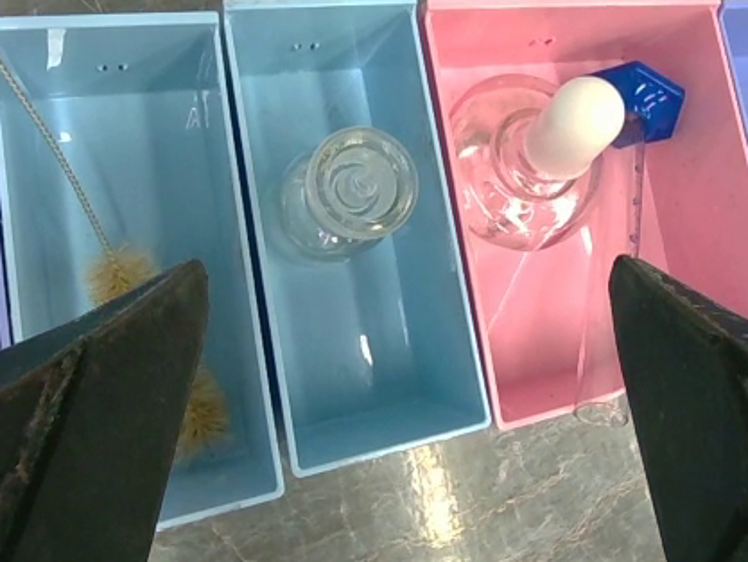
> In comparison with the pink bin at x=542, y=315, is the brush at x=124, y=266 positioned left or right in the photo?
Left
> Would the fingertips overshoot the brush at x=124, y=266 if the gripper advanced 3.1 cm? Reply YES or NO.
NO
